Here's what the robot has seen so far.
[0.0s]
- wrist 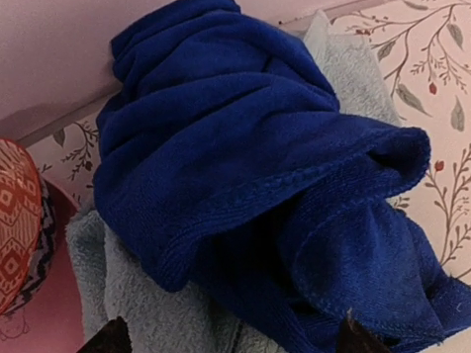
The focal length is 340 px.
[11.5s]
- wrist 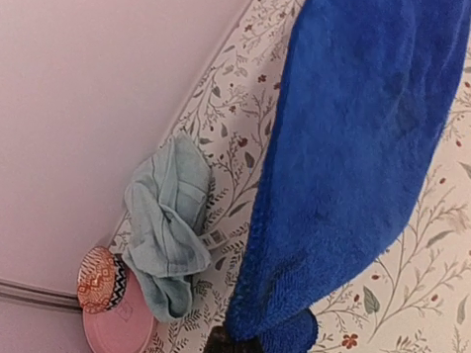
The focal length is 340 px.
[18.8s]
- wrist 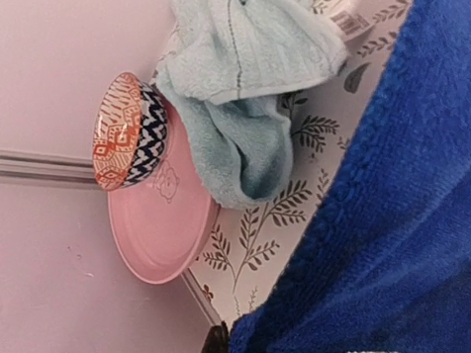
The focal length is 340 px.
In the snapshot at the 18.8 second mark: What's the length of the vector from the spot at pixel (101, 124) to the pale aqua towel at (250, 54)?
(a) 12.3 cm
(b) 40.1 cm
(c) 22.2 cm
(c)

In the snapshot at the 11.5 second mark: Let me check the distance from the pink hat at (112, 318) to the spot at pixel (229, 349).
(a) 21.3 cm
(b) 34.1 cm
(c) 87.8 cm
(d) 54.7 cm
(d)

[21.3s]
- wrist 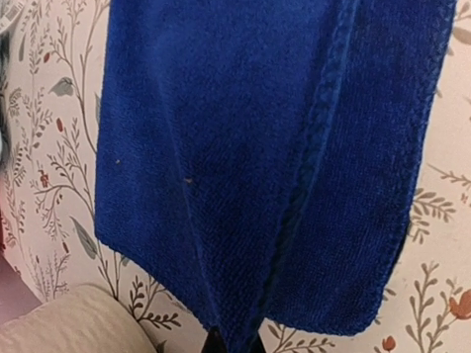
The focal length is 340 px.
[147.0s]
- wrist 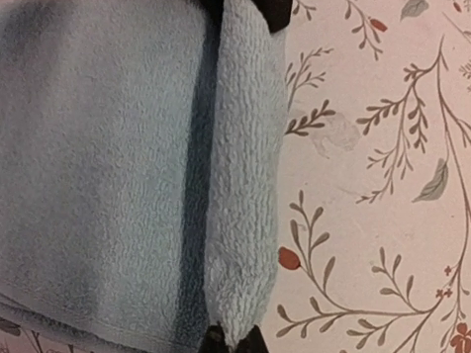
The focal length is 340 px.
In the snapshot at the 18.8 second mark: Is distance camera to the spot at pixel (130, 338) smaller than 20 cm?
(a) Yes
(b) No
(b)

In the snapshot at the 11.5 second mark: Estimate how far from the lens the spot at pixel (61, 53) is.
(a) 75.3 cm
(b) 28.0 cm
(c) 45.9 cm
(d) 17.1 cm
(c)

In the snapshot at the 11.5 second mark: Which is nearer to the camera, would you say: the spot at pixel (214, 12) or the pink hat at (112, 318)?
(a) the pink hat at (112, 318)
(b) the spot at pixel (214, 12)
(a)

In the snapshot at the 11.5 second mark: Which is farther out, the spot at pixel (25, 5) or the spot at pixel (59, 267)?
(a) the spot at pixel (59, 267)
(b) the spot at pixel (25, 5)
(a)

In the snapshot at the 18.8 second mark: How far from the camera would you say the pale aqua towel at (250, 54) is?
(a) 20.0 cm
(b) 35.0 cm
(a)

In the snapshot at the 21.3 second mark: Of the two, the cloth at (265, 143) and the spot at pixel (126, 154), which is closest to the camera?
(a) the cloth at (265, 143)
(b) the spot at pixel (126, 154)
(a)

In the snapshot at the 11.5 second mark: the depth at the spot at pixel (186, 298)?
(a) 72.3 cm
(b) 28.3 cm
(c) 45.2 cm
(c)

